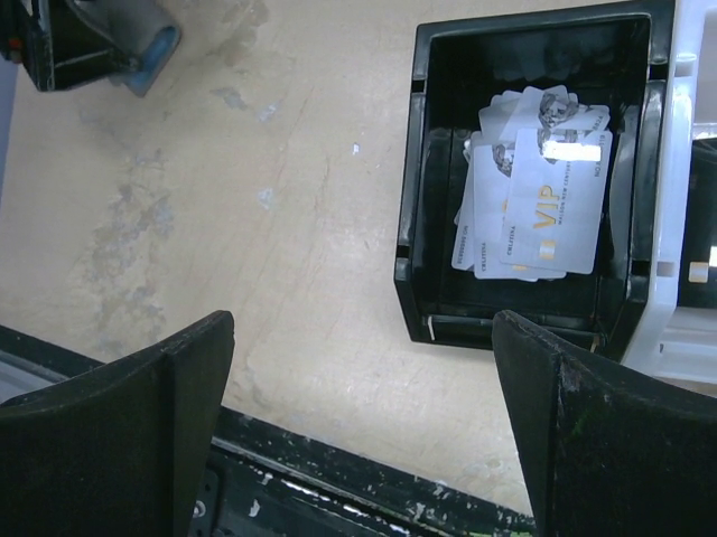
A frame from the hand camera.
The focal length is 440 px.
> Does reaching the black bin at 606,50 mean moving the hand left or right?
Right
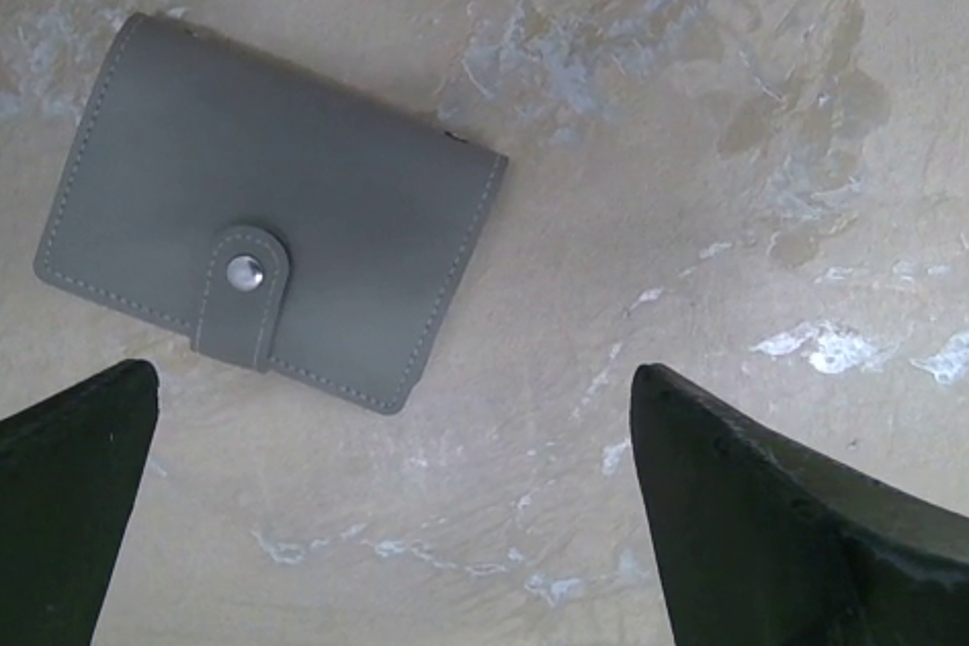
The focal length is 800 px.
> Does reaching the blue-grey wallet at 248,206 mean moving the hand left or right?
Left
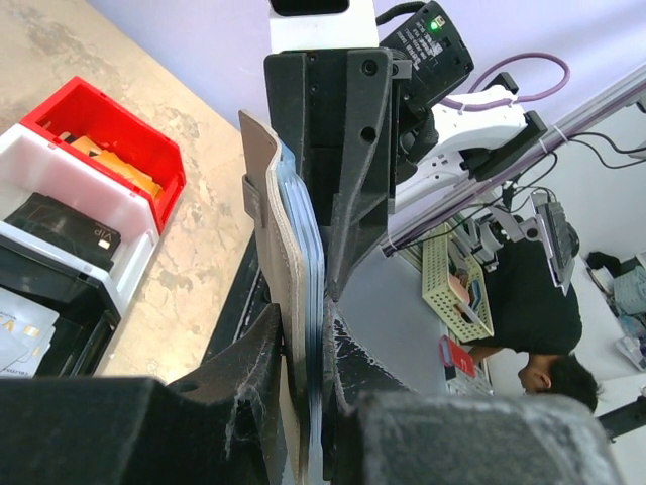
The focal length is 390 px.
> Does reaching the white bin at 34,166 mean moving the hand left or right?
Left
